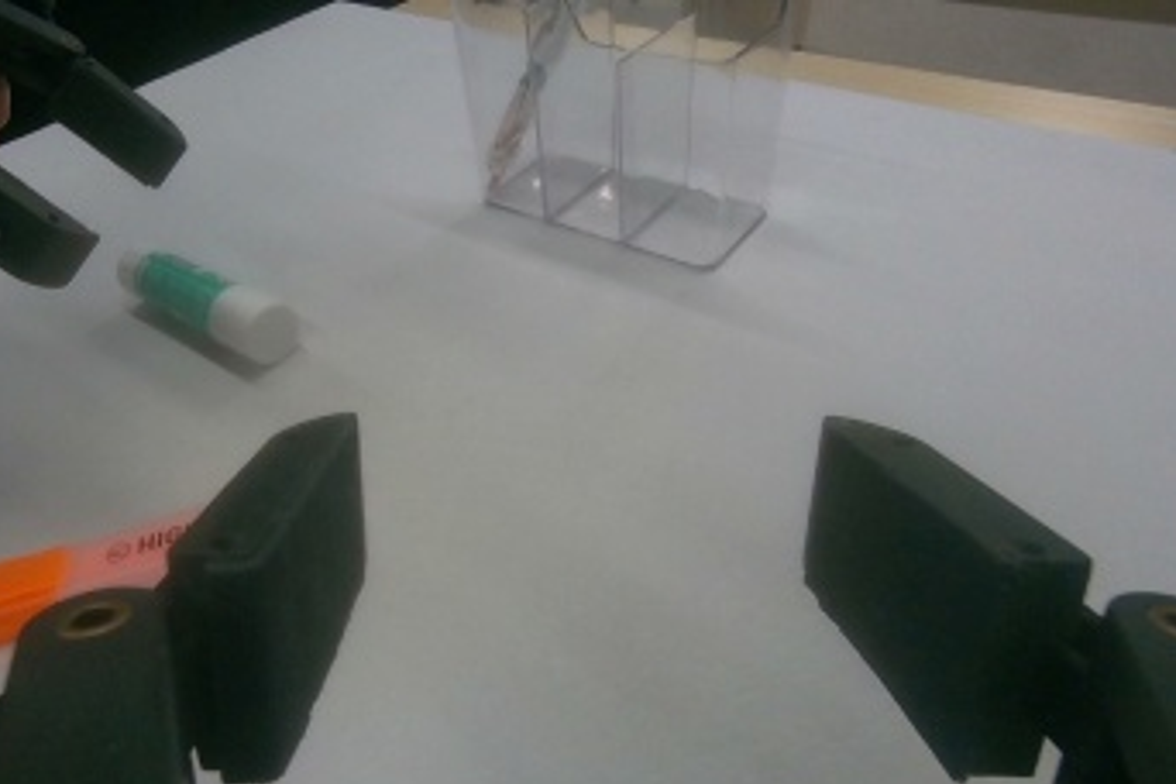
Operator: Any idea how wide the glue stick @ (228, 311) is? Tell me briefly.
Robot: The width of the glue stick @ (228, 311) is 2.3 centimeters.
